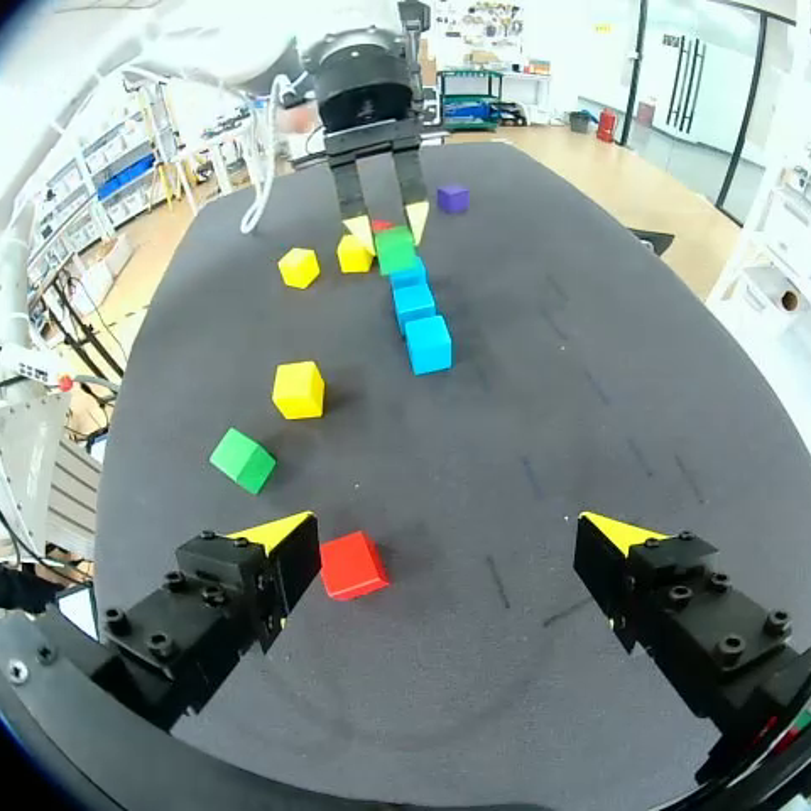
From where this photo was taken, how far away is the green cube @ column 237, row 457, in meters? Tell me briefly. Around 0.198 m.
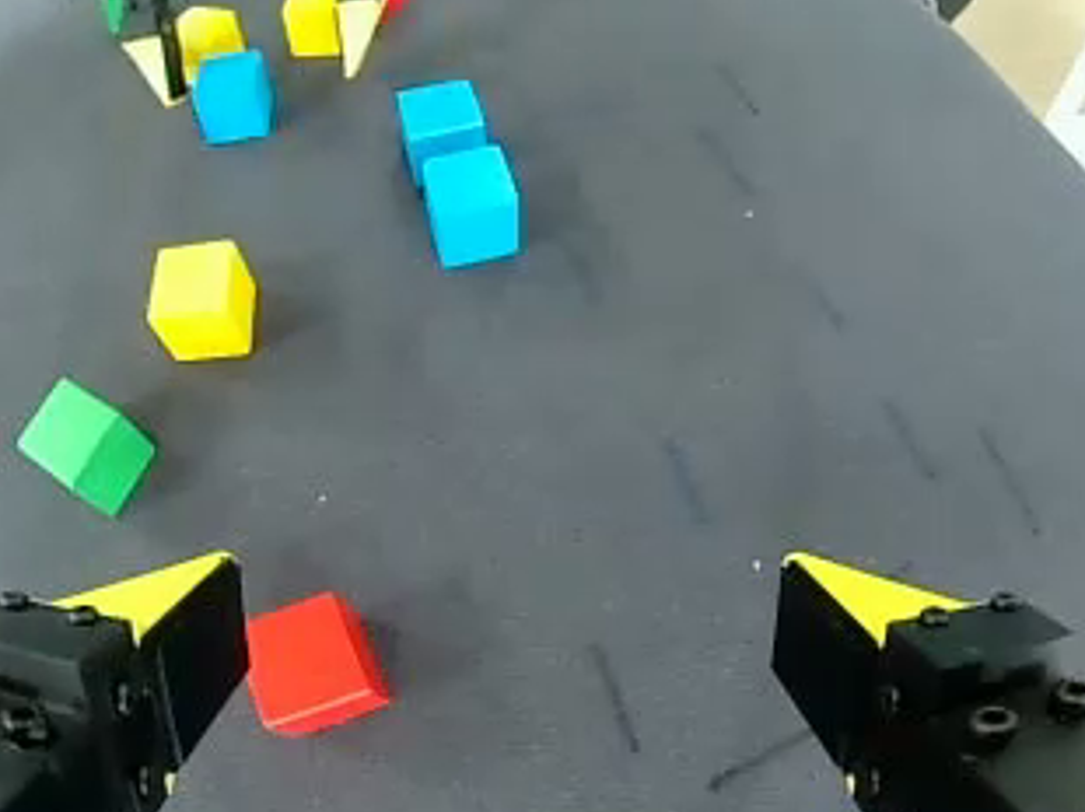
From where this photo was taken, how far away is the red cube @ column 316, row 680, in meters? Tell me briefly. Around 0.163 m.
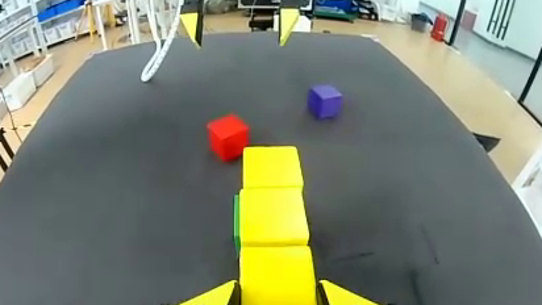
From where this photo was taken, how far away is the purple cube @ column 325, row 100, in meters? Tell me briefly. Around 0.314 m.
